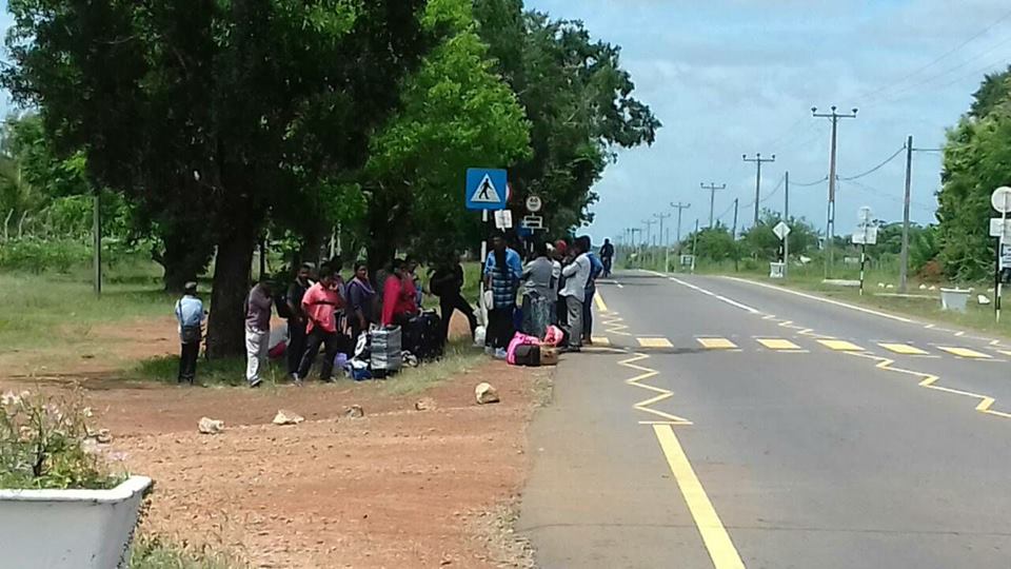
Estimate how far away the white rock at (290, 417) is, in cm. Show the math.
Edges: (273, 419), (304, 418)
Real span ≈ 33.0 cm
Span in pixels = √((304 - 273)² + (419 - 418)²) = 31 px
Focal length ≈ 1420 px
Distance from the camera = focal length · real span / span in pixels = 1420 · 33.0 / 31 = 1511.6 cm
